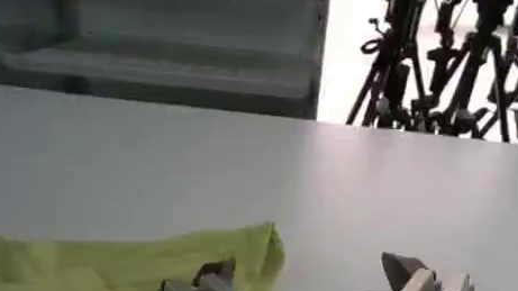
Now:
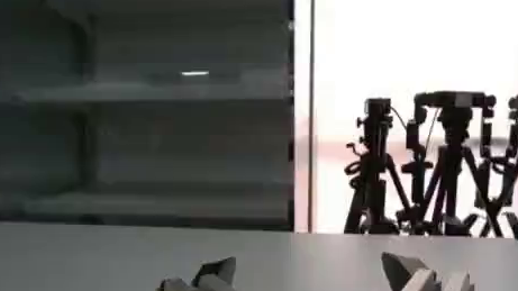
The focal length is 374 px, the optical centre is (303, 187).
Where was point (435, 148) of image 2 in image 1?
[463, 34]
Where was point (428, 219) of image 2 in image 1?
[441, 110]
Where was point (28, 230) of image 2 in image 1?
[41, 99]
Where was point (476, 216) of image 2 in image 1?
[487, 110]
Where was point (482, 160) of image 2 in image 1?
[507, 51]
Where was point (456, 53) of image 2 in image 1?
out of view
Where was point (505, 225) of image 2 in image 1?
[510, 120]
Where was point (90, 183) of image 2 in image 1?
[74, 36]
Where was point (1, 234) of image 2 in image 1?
[12, 101]
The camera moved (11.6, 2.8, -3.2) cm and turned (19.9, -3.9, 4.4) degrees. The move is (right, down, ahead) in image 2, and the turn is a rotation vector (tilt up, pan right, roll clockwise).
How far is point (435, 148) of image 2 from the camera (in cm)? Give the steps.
Match in image 1: (463, 34)
Lens distortion: small
Corrected for the turn = (463, 34) rotated by (-19.9, 3.9, -4.4) degrees = (473, 157)
Parallax in x = 473 - 435 = 38 px
Pixels from centre = 473 - 303 = 170 px
Depth = (focal length * move right - pixels from centre * move ahead) / parallax = (374 * 11.6 - 170 * (-3.2)) / 38 = (4338.4 - (-544)) / 38 = 4882.4 / 38 = 128.5 cm
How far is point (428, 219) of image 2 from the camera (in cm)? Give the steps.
Match in image 1: (441, 110)
Lens distortion: small
Corrected for the turn = (441, 110) rotated by (-19.9, 3.9, -4.4) degrees = (467, 229)
Parallax in x = 467 - 428 = 39 px
Pixels from centre = 467 - 303 = 164 px
Depth = (focal length * move right - pixels from centre * move ahead) / parallax = (374 * 11.6 - 164 * (-3.2)) / 39 = (4338.4 - (-524.8)) / 39 = 4863.2 / 39 = 124.7 cm
